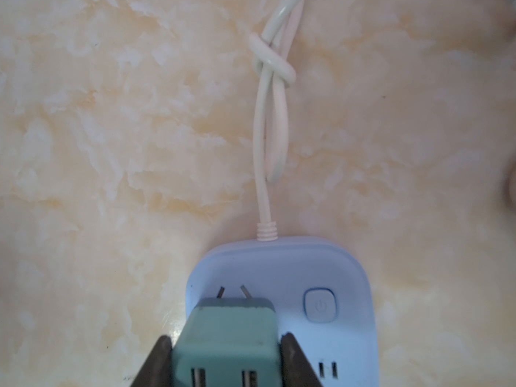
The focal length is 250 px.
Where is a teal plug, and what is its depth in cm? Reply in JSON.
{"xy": [227, 370], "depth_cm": 8.2}
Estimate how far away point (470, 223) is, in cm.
14.0
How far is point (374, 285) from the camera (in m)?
0.149
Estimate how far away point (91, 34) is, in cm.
16.7
